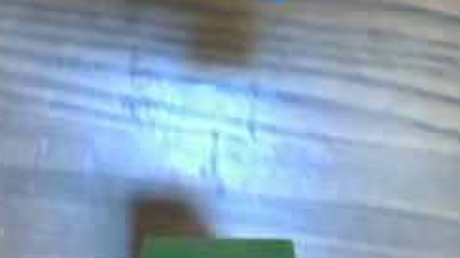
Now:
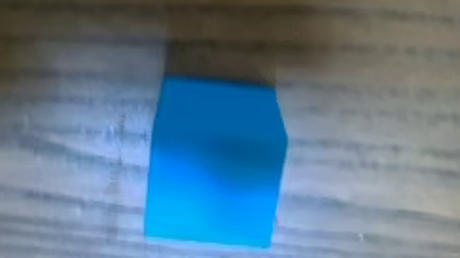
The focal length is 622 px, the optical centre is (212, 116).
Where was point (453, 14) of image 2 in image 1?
out of view
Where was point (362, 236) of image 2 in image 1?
[365, 27]
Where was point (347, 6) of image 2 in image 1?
out of view
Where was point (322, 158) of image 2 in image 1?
out of view
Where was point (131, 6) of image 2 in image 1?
out of view
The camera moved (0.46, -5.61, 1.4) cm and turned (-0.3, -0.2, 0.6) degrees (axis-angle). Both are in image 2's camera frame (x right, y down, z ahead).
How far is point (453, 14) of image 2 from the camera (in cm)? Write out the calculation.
In image 1: out of view, so can't triangulate
Estimated depth ~ 14.1 cm
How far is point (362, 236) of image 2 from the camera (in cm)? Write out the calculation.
In image 1: (365, 27)
Lens distortion: small
Corrected for the turn = (365, 27) rotated by (0.3, 0.2, -0.6) degrees = (366, 22)
Disparity in y = 22 - 236 = -214 px
Pixels from centre = 22 - 116 = -94 px
Depth = (focal length * move down - pixels from centre * move ahead) / disparity = (622 * (-5.61) - (-94) * 1.4) / (-214) = (-3489.42 - (-131.6)) / (-214) = -3357.82 / (-214) = 15.7 cm
